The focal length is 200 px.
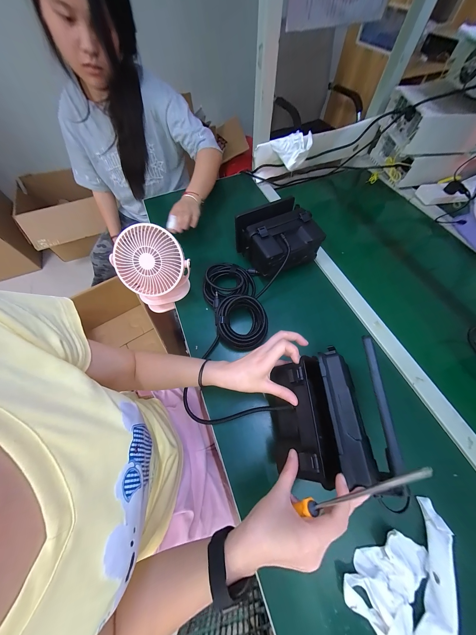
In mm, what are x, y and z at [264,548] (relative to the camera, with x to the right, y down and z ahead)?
(31, 265, 232)

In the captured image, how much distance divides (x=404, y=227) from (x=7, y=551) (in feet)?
3.605

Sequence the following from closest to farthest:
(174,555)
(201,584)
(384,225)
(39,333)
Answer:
1. (39,333)
2. (201,584)
3. (174,555)
4. (384,225)

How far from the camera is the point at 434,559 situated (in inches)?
11.43

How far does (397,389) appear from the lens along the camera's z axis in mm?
414

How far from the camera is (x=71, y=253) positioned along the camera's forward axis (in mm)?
1460

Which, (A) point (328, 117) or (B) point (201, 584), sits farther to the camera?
(A) point (328, 117)

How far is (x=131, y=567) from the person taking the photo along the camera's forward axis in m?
0.207

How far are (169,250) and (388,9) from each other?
6.439 ft

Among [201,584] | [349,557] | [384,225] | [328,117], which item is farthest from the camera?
[328,117]

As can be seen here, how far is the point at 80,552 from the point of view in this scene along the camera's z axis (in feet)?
0.547

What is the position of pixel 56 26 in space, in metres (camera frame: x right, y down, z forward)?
(-0.448, -0.718, 0.500)

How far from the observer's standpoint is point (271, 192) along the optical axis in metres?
0.750

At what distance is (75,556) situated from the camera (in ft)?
0.533

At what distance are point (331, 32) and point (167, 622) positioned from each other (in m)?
2.336

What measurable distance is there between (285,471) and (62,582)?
0.233m

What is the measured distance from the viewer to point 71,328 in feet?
0.888

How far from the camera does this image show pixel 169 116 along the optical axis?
63.1cm

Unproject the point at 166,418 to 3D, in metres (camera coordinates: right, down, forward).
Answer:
(-0.161, 0.228, 0.458)

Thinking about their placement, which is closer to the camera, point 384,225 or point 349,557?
point 349,557

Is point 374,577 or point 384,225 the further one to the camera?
point 384,225

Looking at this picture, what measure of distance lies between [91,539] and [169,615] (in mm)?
176

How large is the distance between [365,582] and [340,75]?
2524mm
